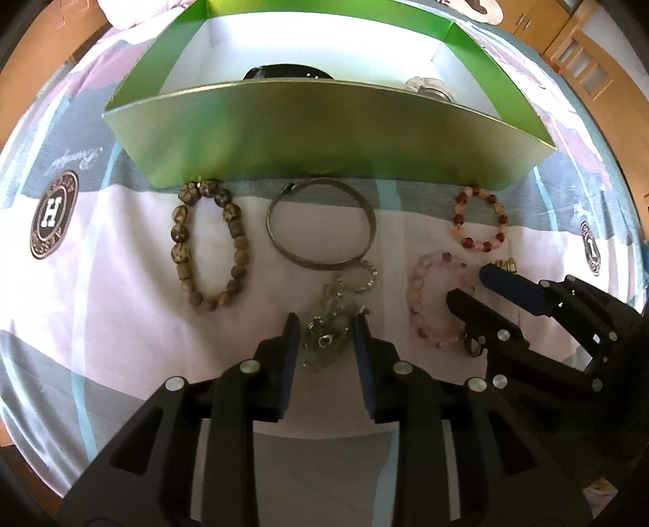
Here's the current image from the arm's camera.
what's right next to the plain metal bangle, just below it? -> a pale green pendant with a beaded loop
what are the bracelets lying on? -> they're on a table covered with a shiny pink, grey and blue patterned cloth.
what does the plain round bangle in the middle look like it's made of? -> some kind of metal
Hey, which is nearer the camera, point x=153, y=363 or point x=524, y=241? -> point x=153, y=363
